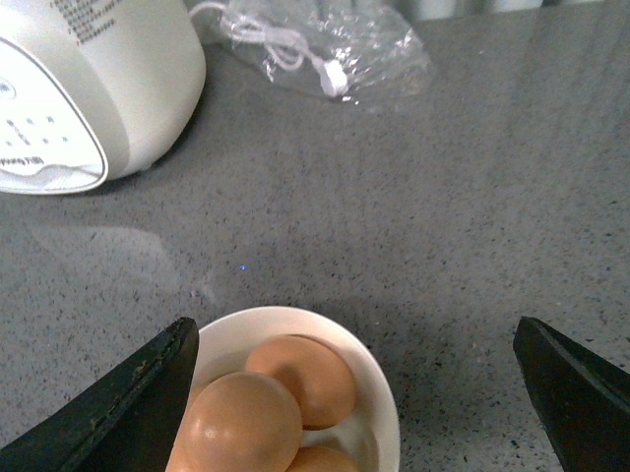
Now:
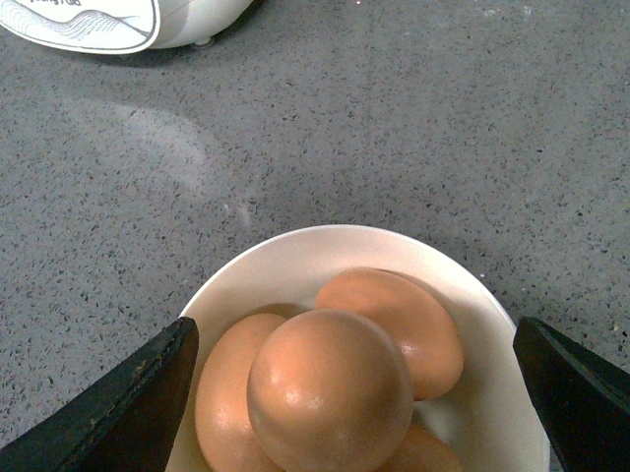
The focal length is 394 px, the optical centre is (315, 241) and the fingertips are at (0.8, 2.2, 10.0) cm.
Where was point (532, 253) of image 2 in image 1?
[411, 299]
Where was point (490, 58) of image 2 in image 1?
[371, 149]
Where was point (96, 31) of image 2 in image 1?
[57, 178]
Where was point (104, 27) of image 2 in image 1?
[64, 174]
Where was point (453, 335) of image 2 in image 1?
[343, 377]
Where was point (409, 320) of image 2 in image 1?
[309, 371]
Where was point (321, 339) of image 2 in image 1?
[230, 393]
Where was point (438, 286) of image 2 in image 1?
[334, 342]
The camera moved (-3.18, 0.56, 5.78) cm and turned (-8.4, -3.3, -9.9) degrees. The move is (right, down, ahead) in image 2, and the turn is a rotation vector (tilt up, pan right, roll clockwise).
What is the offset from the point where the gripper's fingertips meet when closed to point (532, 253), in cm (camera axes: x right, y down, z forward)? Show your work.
In image 1: (411, 299)
Lens distortion: small
Without the rotation = (411, 299) rotated by (8.4, 3.3, 9.9) degrees = (427, 259)
Parallax in x = 427 - 532 = -105 px
Pixels from centre = 427 - 315 = 112 px
Depth = (focal length * move right - pixels from centre * move ahead) / parallax = (394 * (-3.18) - 112 * 5.78) / (-105) = (-1252.92 - 647.36) / (-105) = -1900.28 / (-105) = 18.1 cm
Right of the camera = (x - centre x) * depth / focal length = (532 - 315) * 18.1 / 394 = 10.0 cm
Down from the camera = (y - centre y) * depth / focal length = (253 - 241) * 18.1 / 394 = 0.6 cm
From the fingertips = (right, down, depth) - fingertips = (10.0, 0.6, 18.1) - (0.8, 2.2, 10.0) = (9.2, -1.6, 8.1) cm
Is that point where the fingertips would close? no
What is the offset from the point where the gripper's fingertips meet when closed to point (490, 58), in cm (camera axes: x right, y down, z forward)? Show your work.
In image 1: (371, 149)
Lens distortion: small
Without the rotation = (371, 149) rotated by (8.4, 3.3, 9.9) degrees = (418, 98)
Parallax in x = 418 - 490 = -72 px
Pixels from centre = 418 - 315 = 103 px
Depth = (focal length * move right - pixels from centre * move ahead) / parallax = (394 * (-3.18) - 103 * 5.78) / (-72) = (-1252.92 - 595.34) / (-72) = -1848.26 / (-72) = 25.7 cm
Right of the camera ~ 11.5 cm
Down from the camera ~ -12.0 cm
From the fingertips = (right, down, depth) - fingertips = (11.5, -12.0, 25.7) - (0.8, 2.2, 10.0) = (10.7, -14.2, 15.7) cm
Is that point where the fingertips would close? no
